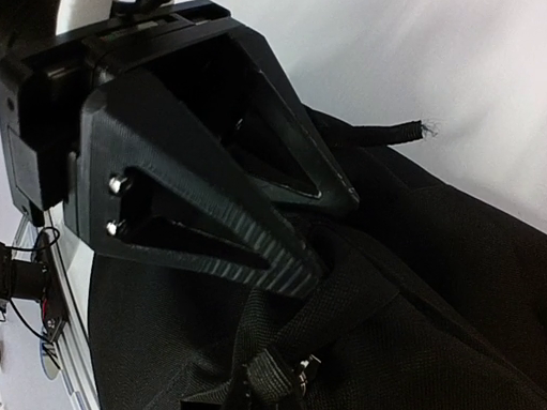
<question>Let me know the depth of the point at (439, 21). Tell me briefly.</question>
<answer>24.8 cm from the camera.</answer>
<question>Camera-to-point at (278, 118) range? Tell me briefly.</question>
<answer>Depth: 13.0 cm.</answer>
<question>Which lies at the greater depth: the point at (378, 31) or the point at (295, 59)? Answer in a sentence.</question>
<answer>The point at (295, 59) is farther.</answer>
